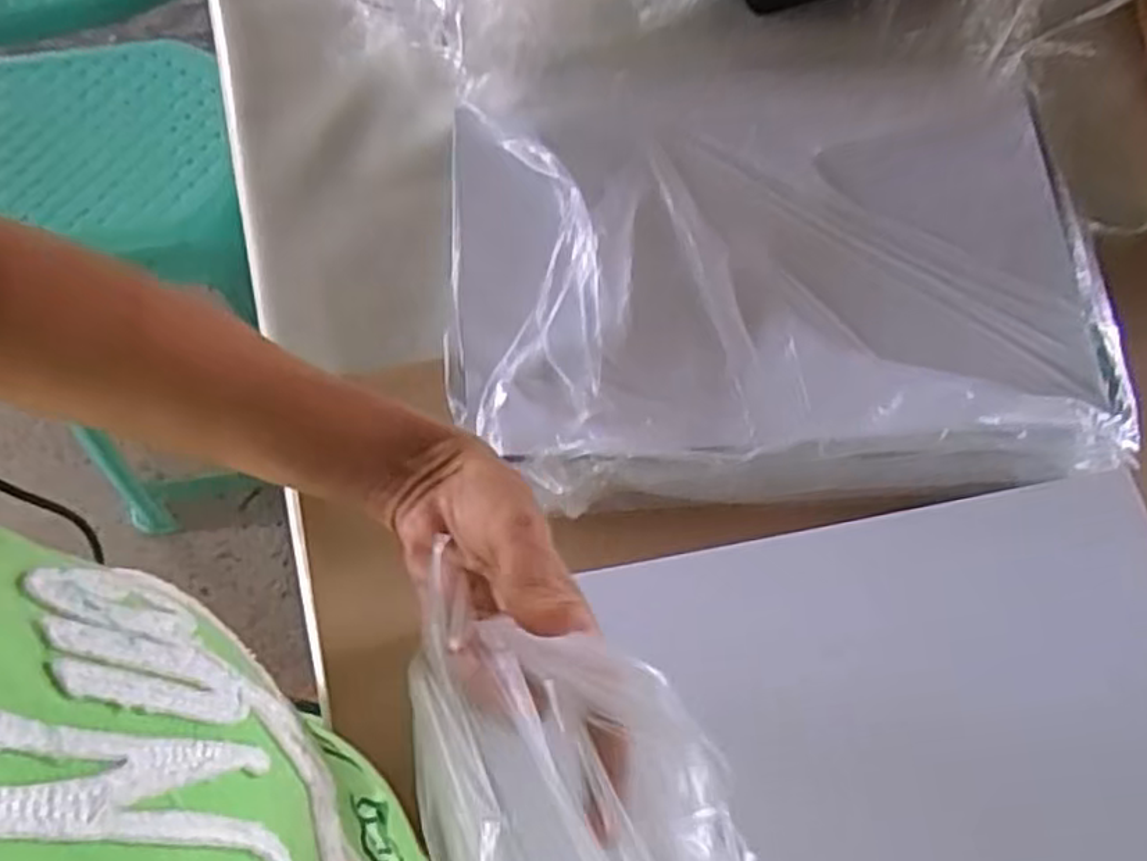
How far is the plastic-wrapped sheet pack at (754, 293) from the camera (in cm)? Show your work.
Edge pixels: (447, 339), (1111, 301)
Real size ≈ 40.5 cm
Size in the image = √((1111 - 447)² + (339 - 301)²) = 665 px
Focal length ≈ 880 px
Depth = focal length × real size / size in the image = 880 × 40.5 / 665 = 53.6 cm
